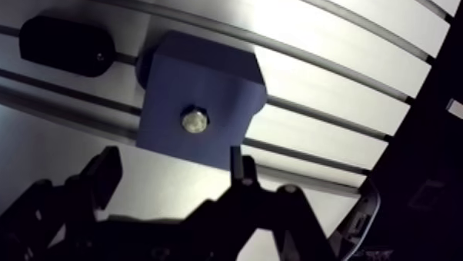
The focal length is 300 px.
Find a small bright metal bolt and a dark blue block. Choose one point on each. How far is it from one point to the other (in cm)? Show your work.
Small bright metal bolt: at (195, 122), depth ≈ 20.0 cm
Dark blue block: at (204, 75), depth ≈ 18.8 cm
Offset across the image ≈ 3.0 cm
Depth offset = 20.0 - 18.8 = 1.2 cm
Straight-line distance = sqrt(offset across the image^2 + depth offset^2) = sqrt(3.0^2 + 1.2^2) = 3.2 cm
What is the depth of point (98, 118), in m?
0.286
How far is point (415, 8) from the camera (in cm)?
22.2
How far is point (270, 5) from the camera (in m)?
0.229
